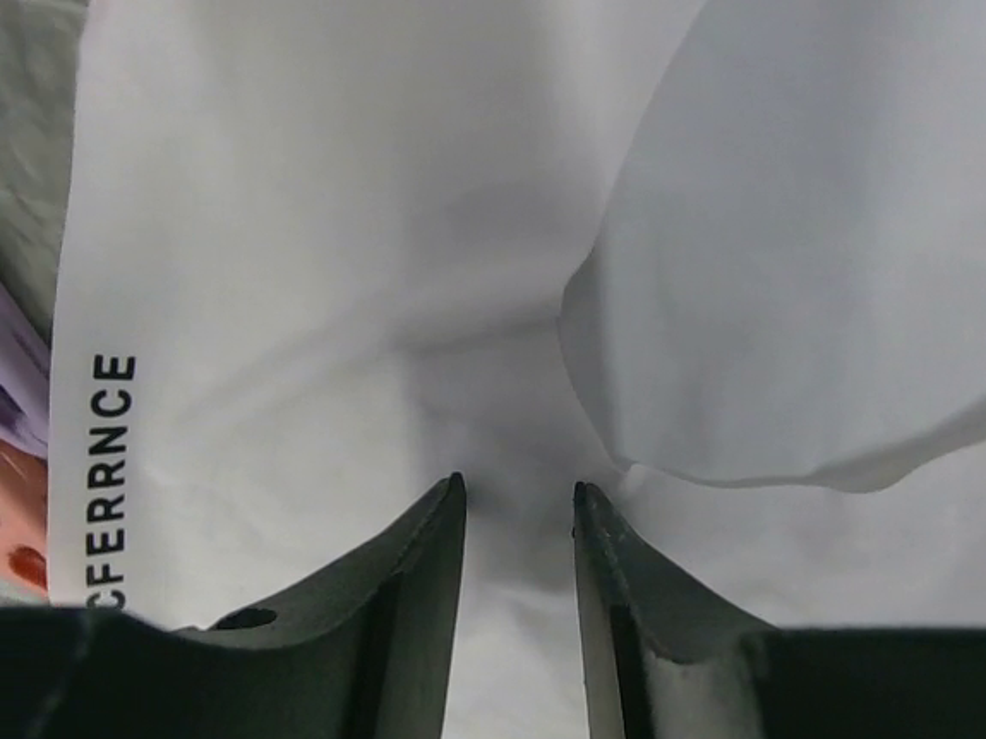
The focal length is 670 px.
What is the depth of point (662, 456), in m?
0.15
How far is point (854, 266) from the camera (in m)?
0.13
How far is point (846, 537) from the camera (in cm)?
15.0
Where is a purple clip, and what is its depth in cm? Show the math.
Position in the image: (28, 412)
Edges: (24, 316), (24, 451)
Size in the image = 451 - 316 = 135 px
True size ≈ 3.0 cm
Distance from the camera = focal length × true size / size in the image = 670 × 3.0 / 135 = 14.9 cm
